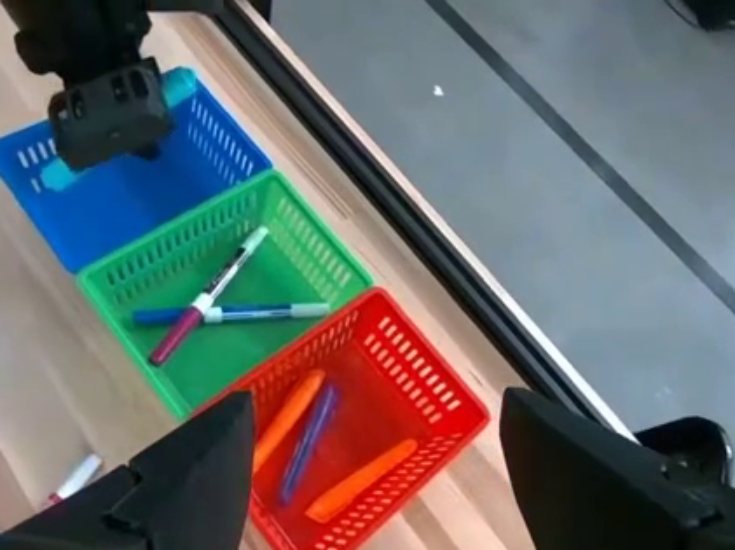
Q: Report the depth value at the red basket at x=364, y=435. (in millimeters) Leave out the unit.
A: 386
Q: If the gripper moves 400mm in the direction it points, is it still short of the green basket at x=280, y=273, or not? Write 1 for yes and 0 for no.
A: 0
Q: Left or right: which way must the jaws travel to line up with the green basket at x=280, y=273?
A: left
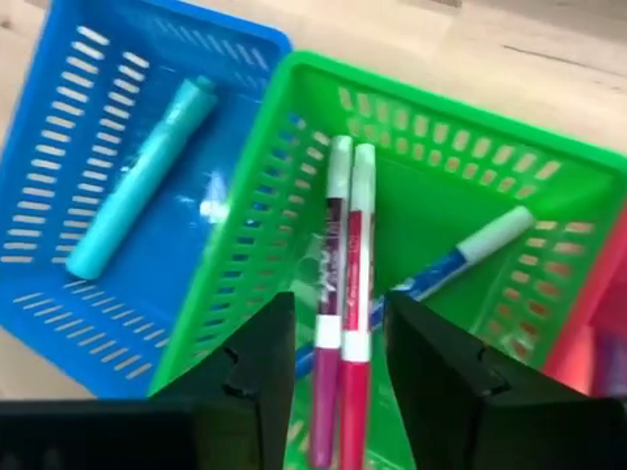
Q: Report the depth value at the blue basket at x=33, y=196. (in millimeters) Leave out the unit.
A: 199
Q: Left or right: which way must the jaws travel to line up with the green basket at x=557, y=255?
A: right
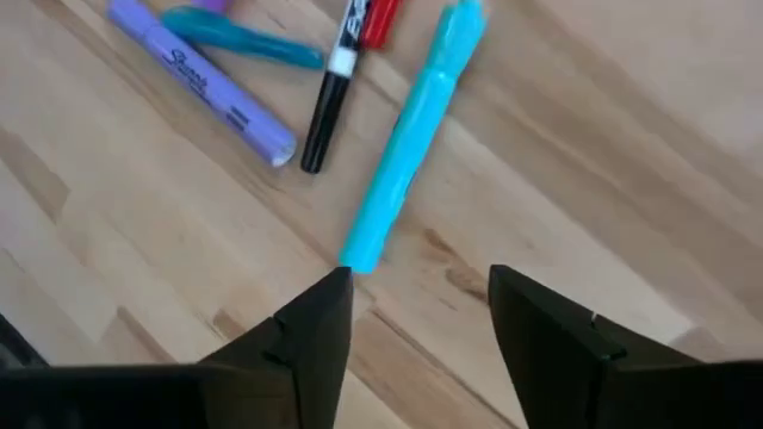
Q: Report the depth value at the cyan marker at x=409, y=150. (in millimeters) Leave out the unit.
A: 163
